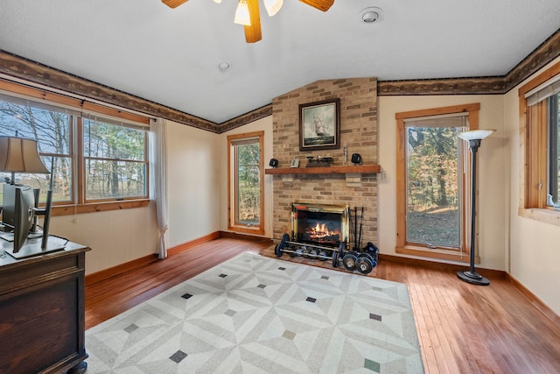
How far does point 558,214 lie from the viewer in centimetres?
215

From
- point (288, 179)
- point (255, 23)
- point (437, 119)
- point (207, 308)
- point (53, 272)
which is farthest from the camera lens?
point (288, 179)

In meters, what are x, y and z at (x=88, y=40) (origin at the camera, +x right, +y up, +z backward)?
(-1.84, 1.41, -2.21)

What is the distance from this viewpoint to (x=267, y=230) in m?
4.72

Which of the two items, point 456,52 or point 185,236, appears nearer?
point 456,52

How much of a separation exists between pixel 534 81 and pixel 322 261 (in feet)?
10.9

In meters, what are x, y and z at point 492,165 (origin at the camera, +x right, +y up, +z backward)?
(2.86, 0.28, -3.09)

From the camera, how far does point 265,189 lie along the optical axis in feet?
15.5

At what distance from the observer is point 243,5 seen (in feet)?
5.52

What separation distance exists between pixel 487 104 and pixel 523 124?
1.92 ft

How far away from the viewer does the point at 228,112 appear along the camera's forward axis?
4590mm

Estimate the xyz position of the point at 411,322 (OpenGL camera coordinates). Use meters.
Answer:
(1.21, -1.25, -2.12)

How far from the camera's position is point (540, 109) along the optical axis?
2523mm

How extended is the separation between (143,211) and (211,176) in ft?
5.34

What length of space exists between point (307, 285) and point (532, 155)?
9.81 ft

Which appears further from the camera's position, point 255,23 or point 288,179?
point 288,179

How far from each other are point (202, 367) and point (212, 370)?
8 centimetres

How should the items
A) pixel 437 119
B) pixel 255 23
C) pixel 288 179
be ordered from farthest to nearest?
pixel 288 179, pixel 437 119, pixel 255 23

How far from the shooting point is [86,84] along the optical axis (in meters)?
2.84

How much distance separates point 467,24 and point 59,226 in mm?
4817

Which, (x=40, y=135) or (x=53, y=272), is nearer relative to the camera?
(x=53, y=272)

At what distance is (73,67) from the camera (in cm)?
258

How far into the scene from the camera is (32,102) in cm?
249
